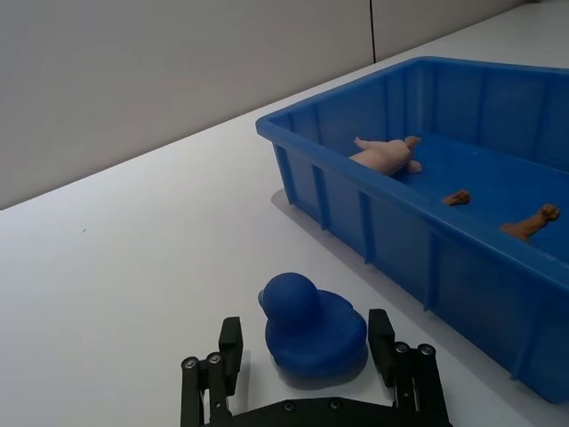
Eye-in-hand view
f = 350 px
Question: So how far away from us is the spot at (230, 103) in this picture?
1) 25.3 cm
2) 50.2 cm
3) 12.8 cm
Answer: 2

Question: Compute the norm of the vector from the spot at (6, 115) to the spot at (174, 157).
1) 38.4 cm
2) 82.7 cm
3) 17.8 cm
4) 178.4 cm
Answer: 3

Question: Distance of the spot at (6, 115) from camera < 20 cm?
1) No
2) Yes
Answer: 1

